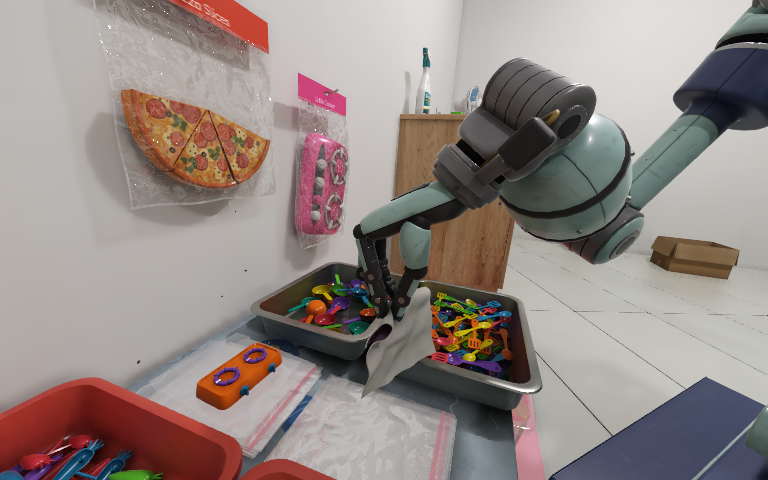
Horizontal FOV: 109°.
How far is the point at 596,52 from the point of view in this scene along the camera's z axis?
82.76 inches

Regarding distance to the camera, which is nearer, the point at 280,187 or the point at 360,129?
the point at 280,187

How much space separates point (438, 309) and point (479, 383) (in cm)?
19.4

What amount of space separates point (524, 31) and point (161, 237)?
9.389ft

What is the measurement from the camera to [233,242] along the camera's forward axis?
497 millimetres

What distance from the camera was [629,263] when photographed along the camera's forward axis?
2.021 metres

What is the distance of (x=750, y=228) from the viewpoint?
2.025 metres

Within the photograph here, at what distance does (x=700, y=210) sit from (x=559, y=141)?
295.0cm

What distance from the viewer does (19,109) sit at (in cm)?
25.4

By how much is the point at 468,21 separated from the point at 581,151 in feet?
9.177

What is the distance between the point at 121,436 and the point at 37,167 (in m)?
0.277

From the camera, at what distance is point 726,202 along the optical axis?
6.688ft

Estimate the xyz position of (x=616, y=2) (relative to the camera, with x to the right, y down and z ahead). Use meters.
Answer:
(1.674, -1.710, 2.004)

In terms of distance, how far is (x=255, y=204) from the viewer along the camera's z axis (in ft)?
1.745

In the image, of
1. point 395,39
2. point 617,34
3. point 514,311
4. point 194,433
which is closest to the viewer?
point 194,433

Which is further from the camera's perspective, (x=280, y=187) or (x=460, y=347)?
(x=280, y=187)

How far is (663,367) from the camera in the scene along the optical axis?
0.903 m

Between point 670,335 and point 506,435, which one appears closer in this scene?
point 506,435

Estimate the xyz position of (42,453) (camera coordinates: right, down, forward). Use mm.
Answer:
(-325, 203, 265)

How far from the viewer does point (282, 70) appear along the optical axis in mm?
547

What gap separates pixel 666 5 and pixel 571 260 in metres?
1.868

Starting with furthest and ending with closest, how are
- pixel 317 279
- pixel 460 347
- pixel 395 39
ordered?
pixel 395 39
pixel 317 279
pixel 460 347

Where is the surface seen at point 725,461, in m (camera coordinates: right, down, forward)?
(0.487, 0.316, 0.397)
